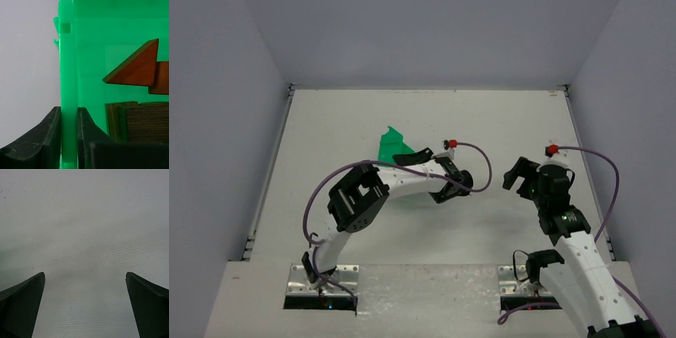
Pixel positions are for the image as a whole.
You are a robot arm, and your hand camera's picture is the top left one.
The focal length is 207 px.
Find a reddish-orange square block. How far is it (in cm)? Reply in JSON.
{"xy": [168, 77], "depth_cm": 19.7}
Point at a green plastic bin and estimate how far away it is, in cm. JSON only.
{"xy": [119, 11], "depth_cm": 19.5}
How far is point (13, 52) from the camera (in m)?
0.593
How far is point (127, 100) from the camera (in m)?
0.210
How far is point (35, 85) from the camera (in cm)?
61.9
